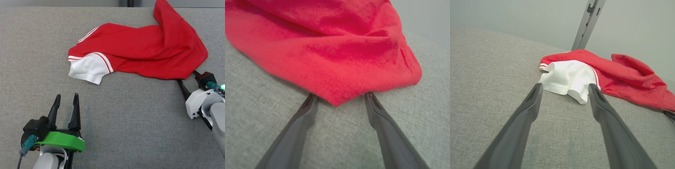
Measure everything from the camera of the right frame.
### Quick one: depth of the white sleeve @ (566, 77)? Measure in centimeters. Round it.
Close to 20 centimeters.

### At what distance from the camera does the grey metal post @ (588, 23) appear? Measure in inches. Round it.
About 24 inches from the camera.

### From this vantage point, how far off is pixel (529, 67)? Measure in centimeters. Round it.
The camera is 24 centimeters from pixel (529, 67).

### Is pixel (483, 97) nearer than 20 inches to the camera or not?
yep

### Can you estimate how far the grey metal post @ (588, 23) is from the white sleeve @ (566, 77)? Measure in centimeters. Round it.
About 53 centimeters apart.

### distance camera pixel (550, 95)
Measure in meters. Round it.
Around 0.20 meters.

